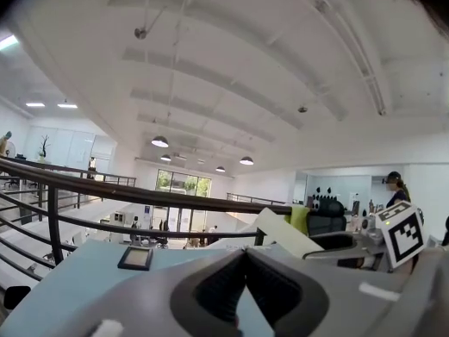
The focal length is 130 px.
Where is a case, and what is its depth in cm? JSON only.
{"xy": [285, 234], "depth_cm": 21.6}
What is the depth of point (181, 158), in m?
6.155
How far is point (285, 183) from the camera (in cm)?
489.4
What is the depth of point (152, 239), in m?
5.703
